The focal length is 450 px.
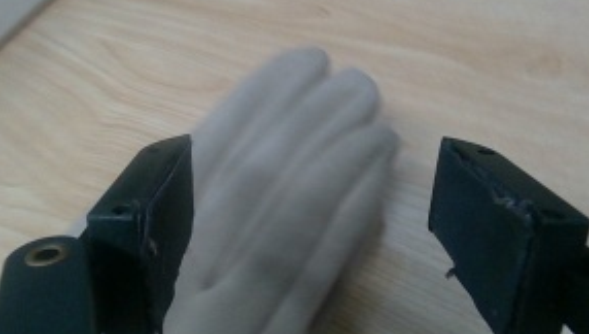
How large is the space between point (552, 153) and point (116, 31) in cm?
23.7

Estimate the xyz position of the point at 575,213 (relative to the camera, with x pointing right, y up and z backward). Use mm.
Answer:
(44, -7, -72)

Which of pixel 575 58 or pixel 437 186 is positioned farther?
pixel 575 58

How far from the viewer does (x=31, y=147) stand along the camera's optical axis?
22.4 cm

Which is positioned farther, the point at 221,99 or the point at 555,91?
the point at 221,99

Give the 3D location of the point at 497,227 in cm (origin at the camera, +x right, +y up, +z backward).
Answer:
(3.5, -1.0, -8.0)

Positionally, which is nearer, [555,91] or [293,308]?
[293,308]

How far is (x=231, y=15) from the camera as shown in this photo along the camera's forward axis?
0.250 metres

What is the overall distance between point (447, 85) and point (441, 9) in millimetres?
50

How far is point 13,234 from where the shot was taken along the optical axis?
19.8 cm

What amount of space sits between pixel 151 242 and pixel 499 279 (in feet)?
0.196

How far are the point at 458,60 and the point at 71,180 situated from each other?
188 mm

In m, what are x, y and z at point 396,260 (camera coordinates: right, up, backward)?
(0.035, -0.033, -0.160)

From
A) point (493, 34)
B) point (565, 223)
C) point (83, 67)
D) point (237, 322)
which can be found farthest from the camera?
point (83, 67)

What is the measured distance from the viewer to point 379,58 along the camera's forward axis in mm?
212

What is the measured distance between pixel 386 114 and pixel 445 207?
101 millimetres

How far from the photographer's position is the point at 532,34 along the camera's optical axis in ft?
0.663

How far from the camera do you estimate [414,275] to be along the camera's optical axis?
0.156m

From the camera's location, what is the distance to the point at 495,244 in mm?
80

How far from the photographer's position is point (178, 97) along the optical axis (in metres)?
0.224

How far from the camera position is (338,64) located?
21.5 cm

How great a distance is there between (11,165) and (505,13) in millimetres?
254

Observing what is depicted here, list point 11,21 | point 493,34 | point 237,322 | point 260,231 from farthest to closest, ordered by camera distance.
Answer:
1. point 11,21
2. point 493,34
3. point 260,231
4. point 237,322
